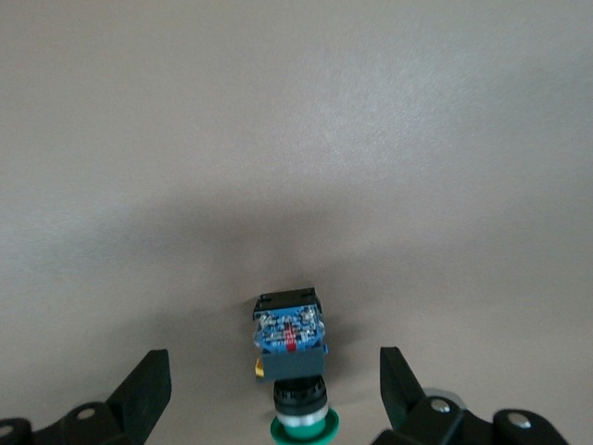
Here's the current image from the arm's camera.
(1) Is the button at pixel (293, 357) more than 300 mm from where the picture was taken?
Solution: No.
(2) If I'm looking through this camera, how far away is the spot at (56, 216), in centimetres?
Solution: Looks like 20.0 cm.
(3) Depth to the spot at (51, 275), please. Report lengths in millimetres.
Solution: Roughly 205 mm.
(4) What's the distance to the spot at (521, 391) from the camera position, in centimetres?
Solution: Depth: 21.1 cm.
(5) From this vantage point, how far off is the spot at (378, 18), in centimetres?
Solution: 18.3 cm from the camera.
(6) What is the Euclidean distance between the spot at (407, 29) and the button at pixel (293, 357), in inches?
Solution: I'd say 7.0 in.
